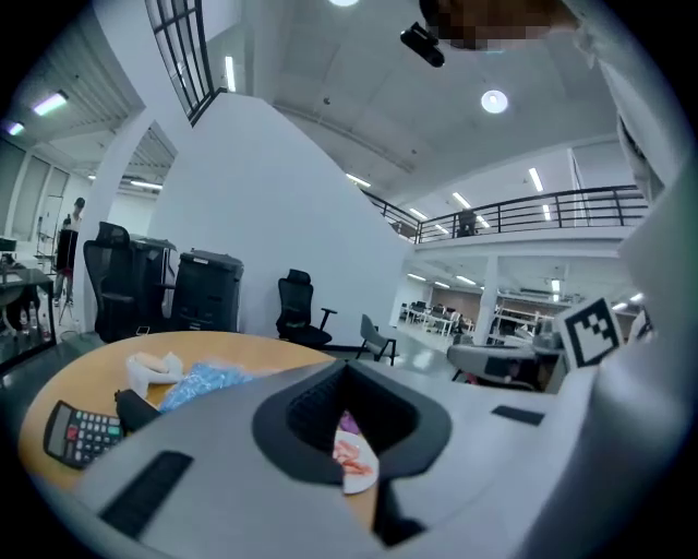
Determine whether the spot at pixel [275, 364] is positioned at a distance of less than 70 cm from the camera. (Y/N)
Y
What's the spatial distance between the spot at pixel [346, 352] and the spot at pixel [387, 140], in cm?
543.2
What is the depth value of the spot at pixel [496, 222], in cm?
326.9
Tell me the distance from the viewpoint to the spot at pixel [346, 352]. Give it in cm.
259.0
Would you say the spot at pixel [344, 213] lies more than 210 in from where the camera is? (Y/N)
N
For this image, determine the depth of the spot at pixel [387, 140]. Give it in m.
3.793
